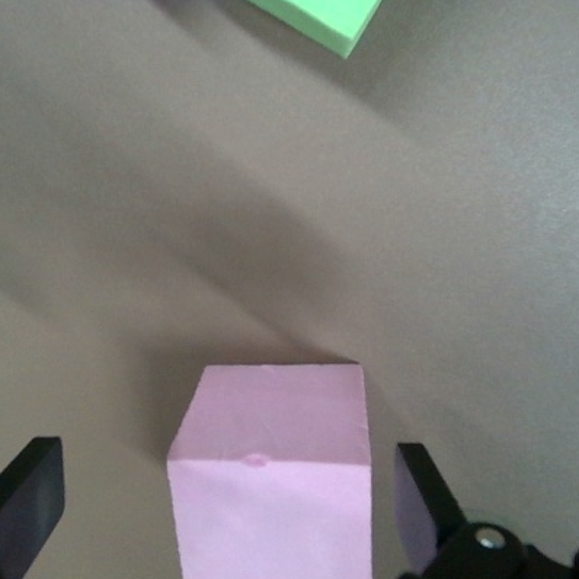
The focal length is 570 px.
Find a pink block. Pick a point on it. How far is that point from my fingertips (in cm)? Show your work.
Where the fingertips would meet: at (229, 471), depth ~ 16.4 cm
Pink block: at (268, 461), depth ~ 16.2 cm
Ahead = object depth - fingertip depth = 16.2 - 16.4 = -0.2 cm
Right of the fingertips ~ 1.1 cm
Down from the fingertips ~ -0.4 cm
Distance = sqrt(ahead**2 + right**2 + down**2) = sqrt((-0.2)**2 + 1.1**2 + (-0.4)**2) = 1.2 cm
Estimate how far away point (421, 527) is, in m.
0.12
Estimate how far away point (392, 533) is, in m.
0.24
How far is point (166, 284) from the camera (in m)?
0.21
